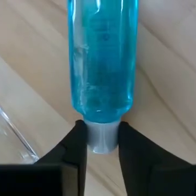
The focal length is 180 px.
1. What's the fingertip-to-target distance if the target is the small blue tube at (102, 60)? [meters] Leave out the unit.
0.043
